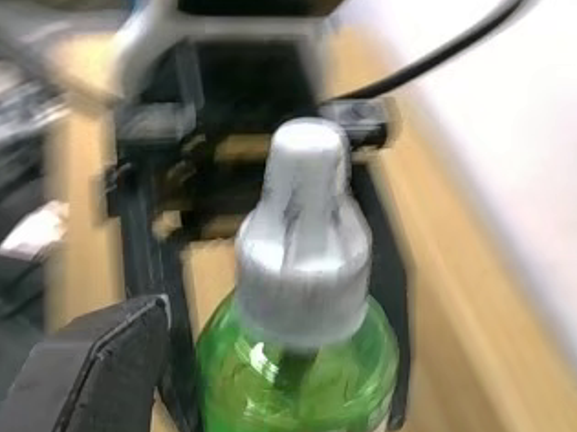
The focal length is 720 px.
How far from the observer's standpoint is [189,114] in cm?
18.6

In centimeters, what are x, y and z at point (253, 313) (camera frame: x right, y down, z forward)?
(-0.7, 1.9, 13.7)

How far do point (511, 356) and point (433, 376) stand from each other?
5.2 cm

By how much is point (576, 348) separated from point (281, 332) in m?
0.341

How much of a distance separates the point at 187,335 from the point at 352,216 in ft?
0.192

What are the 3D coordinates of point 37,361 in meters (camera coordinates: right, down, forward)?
(-0.027, 0.016, 0.079)

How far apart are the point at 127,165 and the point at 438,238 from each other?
33.8 centimetres

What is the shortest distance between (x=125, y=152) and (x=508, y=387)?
11.44 inches

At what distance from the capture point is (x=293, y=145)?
125mm

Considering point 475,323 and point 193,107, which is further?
point 475,323

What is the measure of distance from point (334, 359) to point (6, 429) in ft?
0.270

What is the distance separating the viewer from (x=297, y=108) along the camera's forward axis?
190 mm

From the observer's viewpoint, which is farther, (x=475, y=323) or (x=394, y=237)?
(x=475, y=323)

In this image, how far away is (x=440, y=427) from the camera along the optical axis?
0.377m

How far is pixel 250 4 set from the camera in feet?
0.559

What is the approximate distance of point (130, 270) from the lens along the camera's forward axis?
0.182 metres

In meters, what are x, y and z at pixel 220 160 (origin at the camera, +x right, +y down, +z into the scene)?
(-0.018, -0.015, 0.191)

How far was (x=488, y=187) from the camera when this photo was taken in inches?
21.54

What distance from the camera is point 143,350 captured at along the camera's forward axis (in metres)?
0.093

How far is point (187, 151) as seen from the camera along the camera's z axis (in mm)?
187
